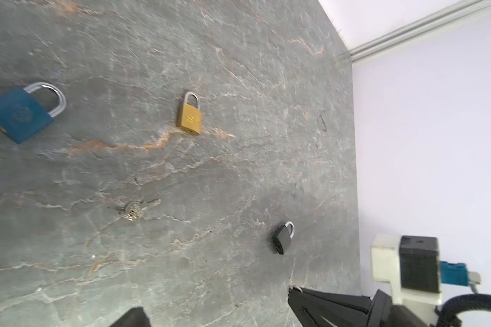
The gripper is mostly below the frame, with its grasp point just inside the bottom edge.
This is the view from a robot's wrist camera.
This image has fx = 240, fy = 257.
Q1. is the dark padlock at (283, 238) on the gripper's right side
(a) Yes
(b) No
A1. (a) Yes

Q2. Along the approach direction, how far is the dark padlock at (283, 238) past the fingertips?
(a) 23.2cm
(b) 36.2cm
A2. (a) 23.2cm

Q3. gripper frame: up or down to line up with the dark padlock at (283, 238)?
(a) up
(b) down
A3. (b) down

